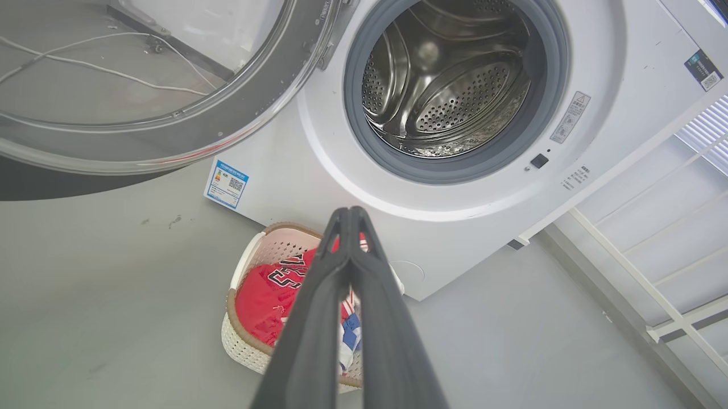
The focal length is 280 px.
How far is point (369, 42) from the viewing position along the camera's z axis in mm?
416

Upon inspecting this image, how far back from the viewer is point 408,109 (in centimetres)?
84.3

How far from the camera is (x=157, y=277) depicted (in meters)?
0.498

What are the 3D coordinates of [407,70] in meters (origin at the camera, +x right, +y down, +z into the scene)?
(0.130, -0.359, 0.782)

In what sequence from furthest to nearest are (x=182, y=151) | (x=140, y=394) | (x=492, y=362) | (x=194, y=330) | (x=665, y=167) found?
(x=665, y=167), (x=492, y=362), (x=194, y=330), (x=140, y=394), (x=182, y=151)

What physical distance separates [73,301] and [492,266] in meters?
1.229

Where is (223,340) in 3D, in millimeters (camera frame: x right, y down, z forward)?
(-216, 227, 434)

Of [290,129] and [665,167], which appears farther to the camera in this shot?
[665,167]

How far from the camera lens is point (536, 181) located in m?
0.512

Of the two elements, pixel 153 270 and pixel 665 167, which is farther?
pixel 665 167

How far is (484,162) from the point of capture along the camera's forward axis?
51.1 cm

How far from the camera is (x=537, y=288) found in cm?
120.6

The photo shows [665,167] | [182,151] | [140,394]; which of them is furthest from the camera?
[665,167]

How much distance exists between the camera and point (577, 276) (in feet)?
5.059

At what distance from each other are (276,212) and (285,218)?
25 mm

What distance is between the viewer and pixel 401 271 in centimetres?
68.6

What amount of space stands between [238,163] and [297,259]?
0.751 feet

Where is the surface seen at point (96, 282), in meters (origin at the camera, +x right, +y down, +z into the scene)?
(-0.439, 0.142, 0.444)

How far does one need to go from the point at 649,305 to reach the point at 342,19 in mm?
2044

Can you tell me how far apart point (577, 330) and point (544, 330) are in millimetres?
264

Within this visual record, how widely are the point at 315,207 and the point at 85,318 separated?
0.411m

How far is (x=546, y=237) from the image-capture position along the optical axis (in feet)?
5.343

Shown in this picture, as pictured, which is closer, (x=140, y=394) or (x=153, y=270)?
(x=140, y=394)
